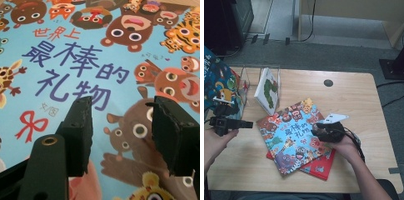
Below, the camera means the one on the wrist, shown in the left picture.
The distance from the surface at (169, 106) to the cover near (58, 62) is 111 mm.
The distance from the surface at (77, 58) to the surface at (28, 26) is 77 mm.
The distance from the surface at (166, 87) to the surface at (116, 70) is 42 mm.
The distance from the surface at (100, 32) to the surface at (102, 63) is 43 mm.
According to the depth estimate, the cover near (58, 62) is 161 mm from the camera.
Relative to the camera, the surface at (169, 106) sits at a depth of 80 mm.
